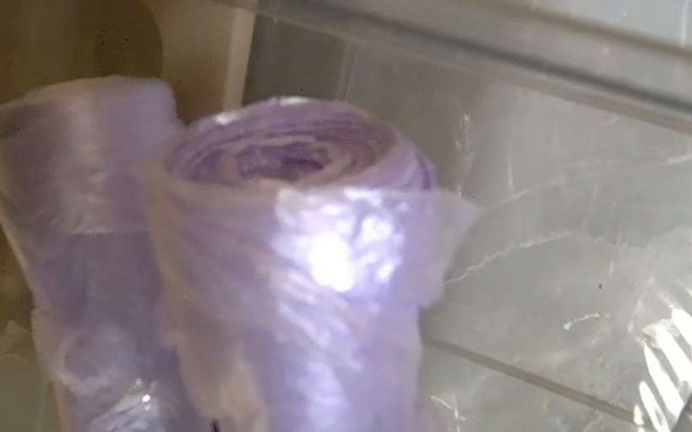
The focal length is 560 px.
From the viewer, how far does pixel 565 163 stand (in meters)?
0.18

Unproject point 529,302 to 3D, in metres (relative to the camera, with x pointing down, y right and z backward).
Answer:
(0.028, 0.064, -0.200)

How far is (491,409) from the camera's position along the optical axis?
0.710 feet

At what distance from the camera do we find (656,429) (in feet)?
0.65

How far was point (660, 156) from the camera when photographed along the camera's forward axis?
0.17 m

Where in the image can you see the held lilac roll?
[304, 356]

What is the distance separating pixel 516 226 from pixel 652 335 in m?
0.05

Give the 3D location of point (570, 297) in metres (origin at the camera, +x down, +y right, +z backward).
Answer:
(0.025, 0.076, -0.195)

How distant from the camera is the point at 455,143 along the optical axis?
193mm

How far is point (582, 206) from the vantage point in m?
0.19

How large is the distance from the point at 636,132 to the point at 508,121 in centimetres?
3.8

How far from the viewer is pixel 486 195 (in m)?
0.20

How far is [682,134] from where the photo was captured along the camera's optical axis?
0.562 ft
